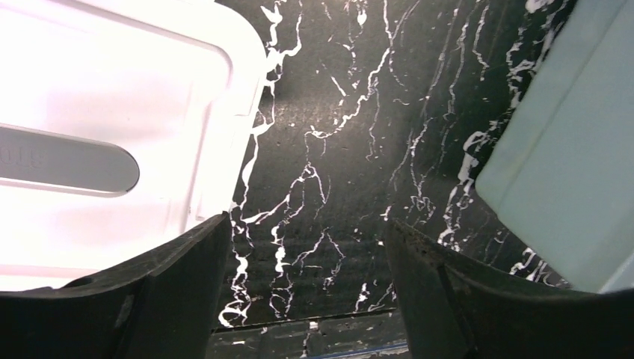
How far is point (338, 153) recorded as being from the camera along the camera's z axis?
0.249 meters

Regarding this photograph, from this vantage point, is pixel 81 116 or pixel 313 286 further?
pixel 313 286

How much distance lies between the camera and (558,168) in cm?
22.3

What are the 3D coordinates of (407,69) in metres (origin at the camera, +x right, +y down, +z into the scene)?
(0.069, -0.081, 0.231)

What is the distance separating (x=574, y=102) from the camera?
221mm

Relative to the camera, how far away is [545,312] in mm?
49

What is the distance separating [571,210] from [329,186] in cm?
16.5

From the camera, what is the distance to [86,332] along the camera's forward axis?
5.5 cm

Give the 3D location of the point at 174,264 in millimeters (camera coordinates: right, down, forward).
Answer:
(-38, 23, 90)

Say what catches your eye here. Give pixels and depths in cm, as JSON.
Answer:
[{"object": "black white-veined desk", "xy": [336, 187], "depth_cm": 26.4}]

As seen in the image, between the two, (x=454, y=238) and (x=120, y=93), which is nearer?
(x=120, y=93)

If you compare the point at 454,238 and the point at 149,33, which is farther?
the point at 454,238

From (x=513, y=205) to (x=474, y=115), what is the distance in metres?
0.078

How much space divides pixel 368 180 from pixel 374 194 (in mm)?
15

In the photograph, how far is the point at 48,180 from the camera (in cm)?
18.9

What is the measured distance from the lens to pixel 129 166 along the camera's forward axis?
198 millimetres

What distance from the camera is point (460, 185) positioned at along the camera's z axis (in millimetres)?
301

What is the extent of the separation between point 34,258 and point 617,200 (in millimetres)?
362
